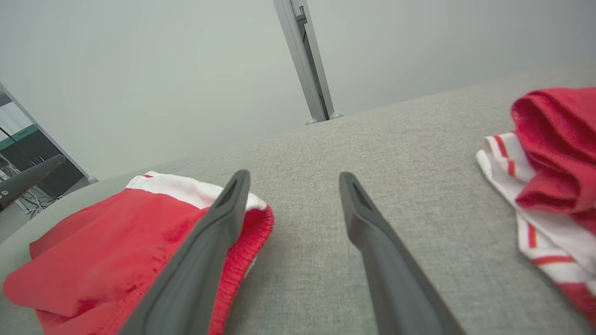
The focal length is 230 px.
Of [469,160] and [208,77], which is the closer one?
[469,160]

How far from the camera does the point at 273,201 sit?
0.662 feet

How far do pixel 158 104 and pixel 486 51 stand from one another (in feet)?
2.753

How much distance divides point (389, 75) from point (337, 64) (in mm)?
124

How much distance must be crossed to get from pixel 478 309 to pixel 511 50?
0.594 meters

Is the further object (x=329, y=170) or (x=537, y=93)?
(x=329, y=170)

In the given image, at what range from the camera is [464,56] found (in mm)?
478

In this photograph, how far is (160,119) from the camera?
69.8 cm

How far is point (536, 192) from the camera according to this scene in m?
0.108

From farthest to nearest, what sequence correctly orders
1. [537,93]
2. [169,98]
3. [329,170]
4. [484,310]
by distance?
[169,98] > [329,170] > [537,93] > [484,310]

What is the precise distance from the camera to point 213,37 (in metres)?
0.542

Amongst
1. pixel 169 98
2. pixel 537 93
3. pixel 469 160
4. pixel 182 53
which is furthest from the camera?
pixel 169 98

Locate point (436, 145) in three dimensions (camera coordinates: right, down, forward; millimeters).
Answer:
(121, -17, 195)

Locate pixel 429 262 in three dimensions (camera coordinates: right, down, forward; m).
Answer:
(0.071, 0.053, 0.120)

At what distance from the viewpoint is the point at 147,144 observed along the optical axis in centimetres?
76.4

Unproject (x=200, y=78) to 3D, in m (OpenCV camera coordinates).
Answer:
(-0.254, -0.230, 0.603)

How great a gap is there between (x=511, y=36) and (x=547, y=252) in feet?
1.832

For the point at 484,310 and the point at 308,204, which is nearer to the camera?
the point at 484,310

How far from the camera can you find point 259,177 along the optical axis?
0.242 metres

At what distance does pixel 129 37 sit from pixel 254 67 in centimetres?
33.5

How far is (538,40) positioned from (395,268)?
655 millimetres

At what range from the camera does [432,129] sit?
0.216 meters

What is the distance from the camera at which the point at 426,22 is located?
45.6cm
